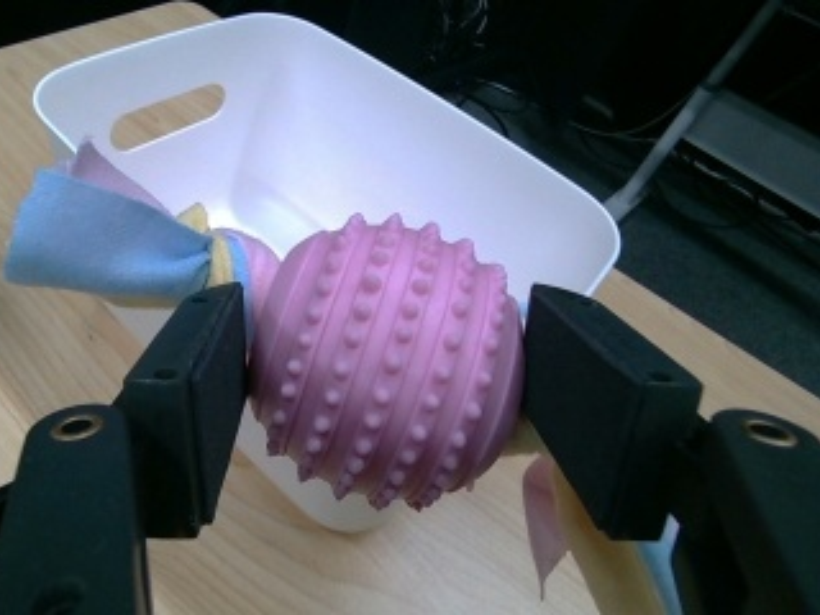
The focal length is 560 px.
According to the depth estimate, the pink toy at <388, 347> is 9 centimetres from the camera.
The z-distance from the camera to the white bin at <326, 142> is 38 centimetres.
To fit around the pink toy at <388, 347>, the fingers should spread 5 centimetres.
